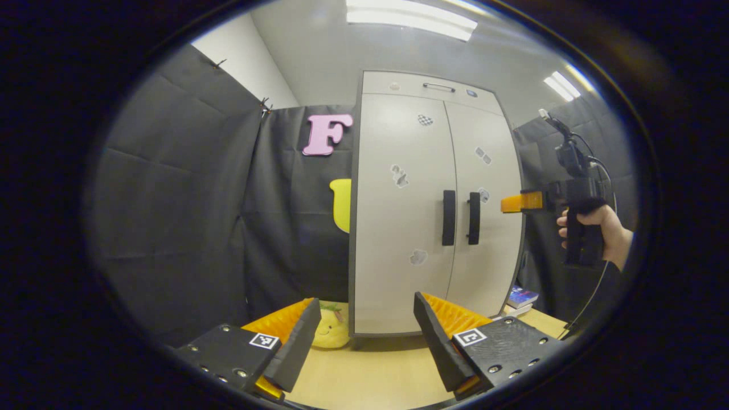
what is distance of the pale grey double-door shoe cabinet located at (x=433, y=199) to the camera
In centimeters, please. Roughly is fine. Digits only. 48
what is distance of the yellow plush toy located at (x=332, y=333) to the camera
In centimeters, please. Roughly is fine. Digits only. 49
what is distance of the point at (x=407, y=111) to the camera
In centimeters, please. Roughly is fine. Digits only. 50
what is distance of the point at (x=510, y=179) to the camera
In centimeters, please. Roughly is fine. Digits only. 47
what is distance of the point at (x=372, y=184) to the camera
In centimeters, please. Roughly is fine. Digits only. 49
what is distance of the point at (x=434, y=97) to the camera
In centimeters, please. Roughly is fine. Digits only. 50
